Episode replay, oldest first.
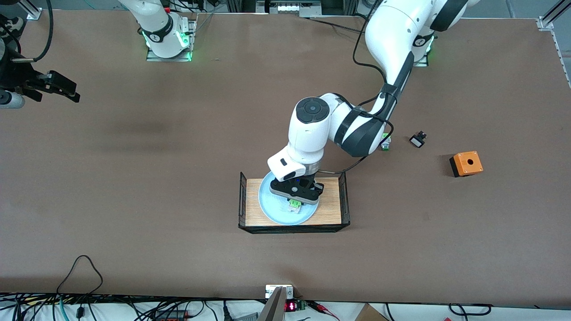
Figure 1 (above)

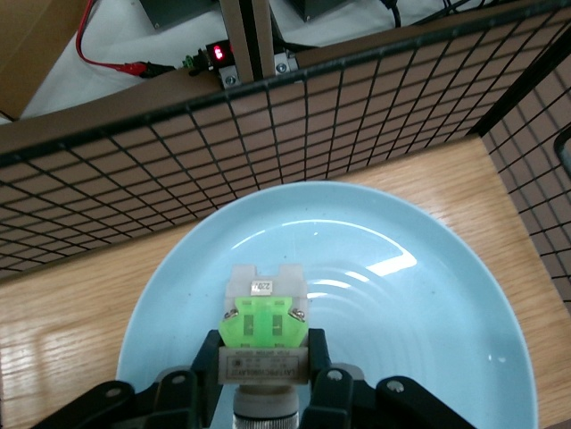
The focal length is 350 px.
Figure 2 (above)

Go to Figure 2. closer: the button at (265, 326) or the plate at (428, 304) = The button
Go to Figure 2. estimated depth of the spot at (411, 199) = 8in
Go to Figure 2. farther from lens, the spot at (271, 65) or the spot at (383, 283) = The spot at (271, 65)
